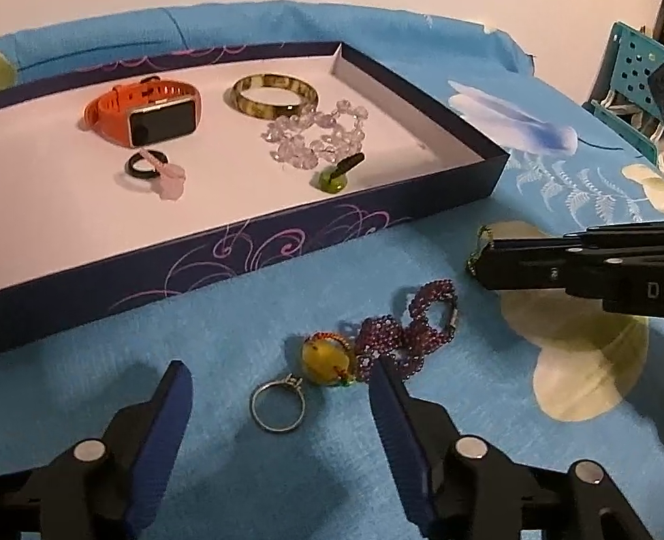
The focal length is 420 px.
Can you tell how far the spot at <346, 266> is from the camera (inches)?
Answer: The depth is 7.4 in.
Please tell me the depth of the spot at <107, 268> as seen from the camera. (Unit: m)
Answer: Its depth is about 0.126 m.
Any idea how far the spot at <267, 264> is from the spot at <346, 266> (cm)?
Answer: Roughly 3.6 cm in a straight line.
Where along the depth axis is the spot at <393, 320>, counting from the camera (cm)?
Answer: The camera is 17.0 cm from the spot at <393, 320>.
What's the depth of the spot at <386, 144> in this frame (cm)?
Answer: 27.0 cm, roughly.
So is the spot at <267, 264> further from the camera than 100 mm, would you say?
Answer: yes
